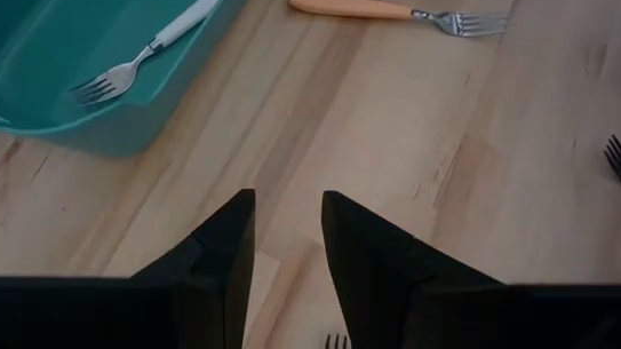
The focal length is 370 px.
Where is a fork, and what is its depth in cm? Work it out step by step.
Position in the image: (463, 24)
Opposite edges: (289, 1), (508, 27)
Size in pixels = sqrt((508 - 289)^2 + (27 - 1)^2) = 221 px
Actual size ≈ 20.8 cm
Distance = focal length * actual size / size in pixels = 370 * 20.8 / 221 = 34.8 cm
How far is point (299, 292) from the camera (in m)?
0.27
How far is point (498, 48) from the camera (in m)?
0.34
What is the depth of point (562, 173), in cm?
30.4
